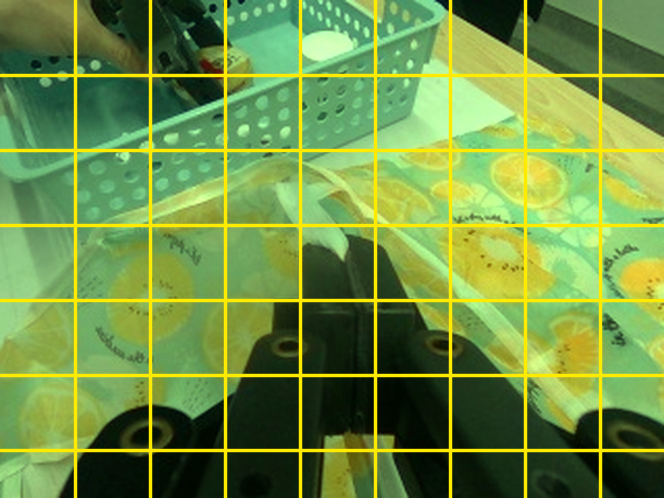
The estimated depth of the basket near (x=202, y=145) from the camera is 273 millimeters.
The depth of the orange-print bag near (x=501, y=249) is 286 millimeters.
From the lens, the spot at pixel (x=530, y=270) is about 276 millimeters away.
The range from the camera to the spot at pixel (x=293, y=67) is 414 millimeters.
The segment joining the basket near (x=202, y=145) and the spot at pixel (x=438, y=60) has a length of 257 millimeters.
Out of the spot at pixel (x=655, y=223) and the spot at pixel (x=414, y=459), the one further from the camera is the spot at pixel (x=655, y=223).
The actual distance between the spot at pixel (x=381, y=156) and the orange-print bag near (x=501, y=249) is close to 113 millimeters.
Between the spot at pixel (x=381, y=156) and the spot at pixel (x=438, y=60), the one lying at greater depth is the spot at pixel (x=438, y=60).
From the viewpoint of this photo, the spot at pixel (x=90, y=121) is 370 millimeters away.
